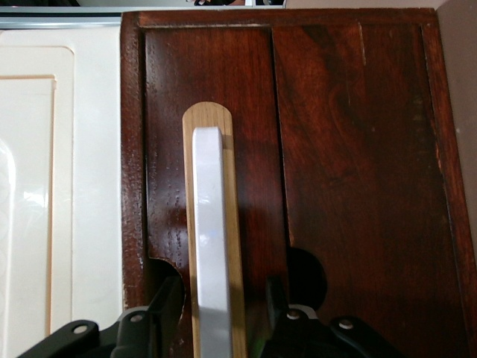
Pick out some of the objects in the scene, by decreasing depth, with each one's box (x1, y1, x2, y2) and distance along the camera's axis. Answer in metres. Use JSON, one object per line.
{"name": "light wooden strip", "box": [183, 102, 247, 358], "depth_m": 0.172}
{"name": "white panel door", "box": [0, 27, 122, 336], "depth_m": 0.166}
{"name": "white plastic bar", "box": [192, 127, 233, 358], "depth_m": 0.134}

